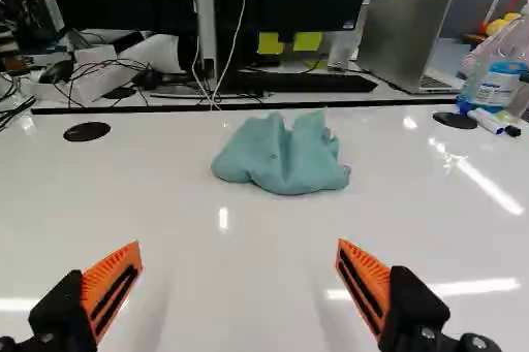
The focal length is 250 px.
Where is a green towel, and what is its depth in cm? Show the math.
Pixel: (282, 154)
Opposite edges: (215, 157), (339, 151)
Size in the image = √((339 − 215)² + (157 − 151)²) = 124 px
Physical size ≈ 21.7 cm
Depth = focal length × physical size / size in the image = 250 × 21.7 / 124 = 43.8 cm
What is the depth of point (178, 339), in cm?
20.9
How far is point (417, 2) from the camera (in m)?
0.609
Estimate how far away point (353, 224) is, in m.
0.318
